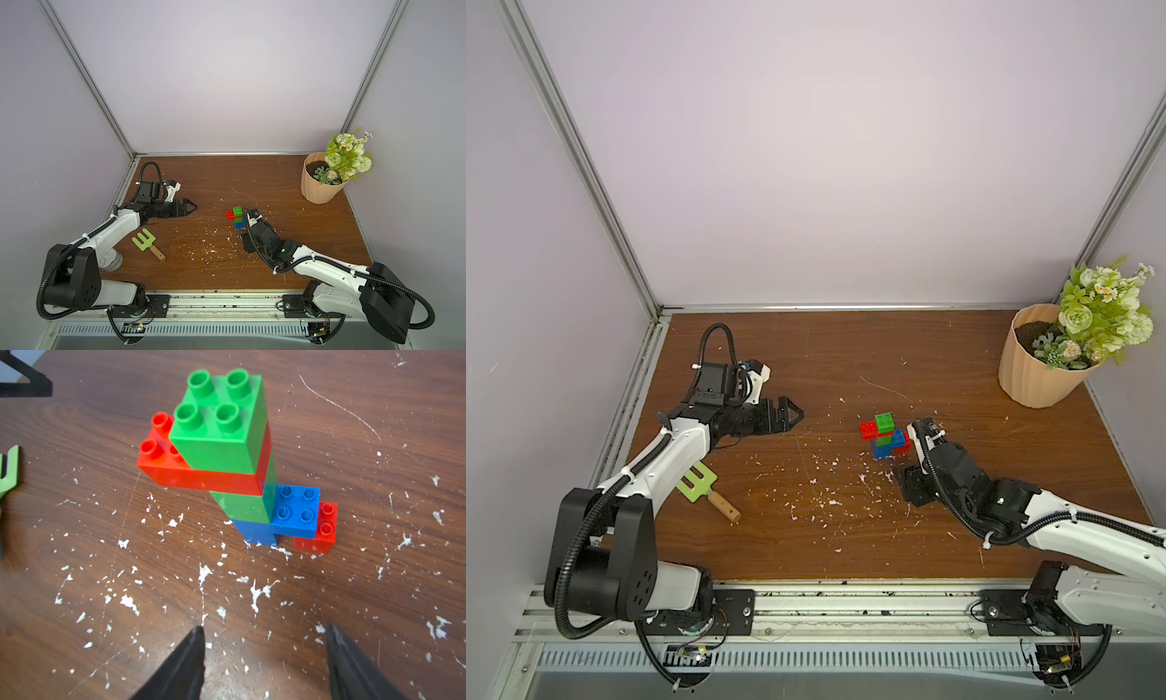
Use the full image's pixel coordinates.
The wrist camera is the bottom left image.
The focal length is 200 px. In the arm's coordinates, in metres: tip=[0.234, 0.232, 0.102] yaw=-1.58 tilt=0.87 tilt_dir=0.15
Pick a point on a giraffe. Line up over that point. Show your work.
Giraffe: at (227, 441)
Going straight down, the gripper lands at: (278, 628)
Offset right in the image: about -0.003 m
Offset up in the image: about 0.065 m
Image right, in the arm's axes = (cos(yaw), sin(yaw)) = (cos(-1.58), sin(-1.58)) = (-0.009, -1.000)
Image up, in the arm's axes = (-sin(yaw), cos(yaw)) = (1.000, -0.009)
Move = offset right * image right + offset up * image up = -0.003 * (-0.009, -1.000) + 0.065 * (1.000, -0.009) = (0.065, 0.002) m
New position = tip + move = (0.234, 0.232) + (0.065, 0.002) = (0.299, 0.234) m
Length of the move = sqrt(0.065^2 + 0.002^2) = 0.065 m
Lined up before the move (within 0.02 m)? 0.065 >= 0.02, so no
